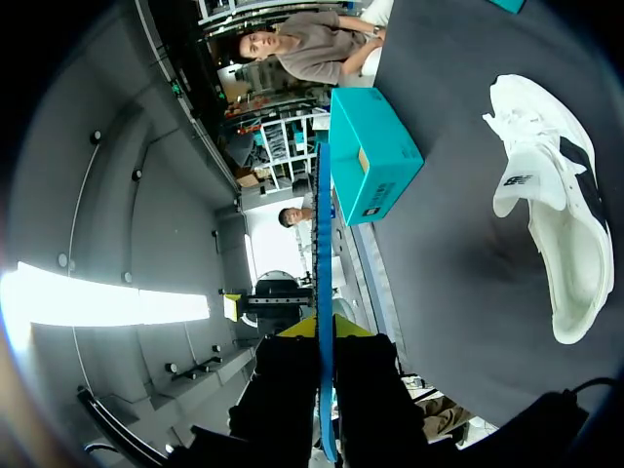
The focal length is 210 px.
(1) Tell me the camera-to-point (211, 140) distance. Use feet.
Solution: 10.6
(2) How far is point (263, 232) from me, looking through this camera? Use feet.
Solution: 16.1
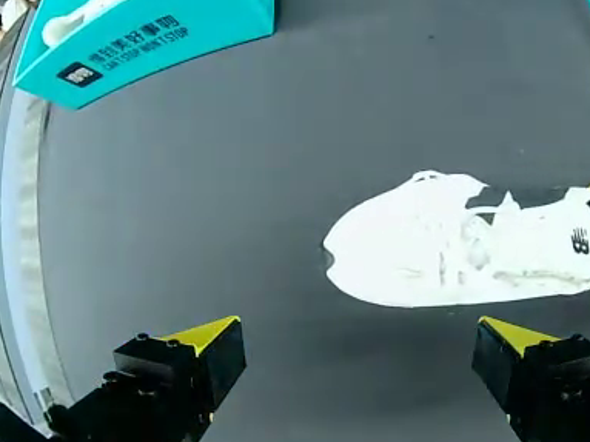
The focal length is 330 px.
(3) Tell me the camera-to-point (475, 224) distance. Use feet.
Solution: 0.6
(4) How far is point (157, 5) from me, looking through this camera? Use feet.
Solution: 0.8
